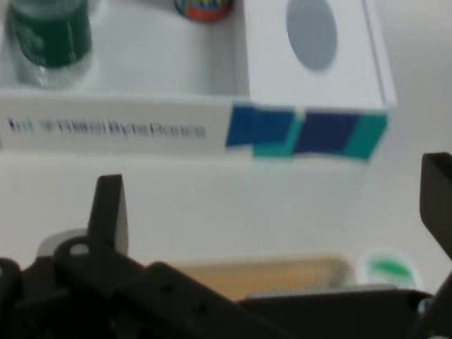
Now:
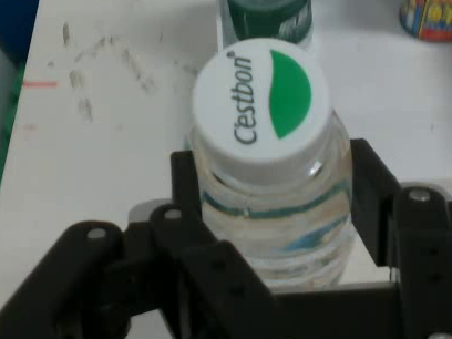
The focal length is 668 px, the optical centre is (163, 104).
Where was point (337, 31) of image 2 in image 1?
[122, 1]
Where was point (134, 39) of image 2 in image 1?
out of view
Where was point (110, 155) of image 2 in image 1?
out of view
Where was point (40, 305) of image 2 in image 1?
on the gripper
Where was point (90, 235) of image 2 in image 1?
on the gripper
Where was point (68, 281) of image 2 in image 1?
on the gripper
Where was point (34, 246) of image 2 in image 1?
out of view
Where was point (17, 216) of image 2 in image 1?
out of view
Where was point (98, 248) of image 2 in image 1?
on the gripper
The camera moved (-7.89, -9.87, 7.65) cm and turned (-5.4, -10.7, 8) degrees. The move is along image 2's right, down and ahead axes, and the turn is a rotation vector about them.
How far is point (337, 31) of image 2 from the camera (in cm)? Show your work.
In image 1: (122, 1)
Lens distortion: small
Corrected for the turn = (122, 1) rotated by (5.4, 10.7, -8) degrees = (229, -67)
Disparity in x = 229 - 337 = -108 px
Pixels from centre = 229 - 163 = 66 px
Depth = (focal length × move right - pixels from centre × move ahead) / disparity = (668 × (-7.89) - 66 × 7.65) / (-108) = (-5270.52 - 504.9) / (-108) = -5775.42 / (-108) = 53.5 cm
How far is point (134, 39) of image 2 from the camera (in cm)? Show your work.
In image 1: out of view, so can't triangulate
Depth by eye ≈ 58.3 cm
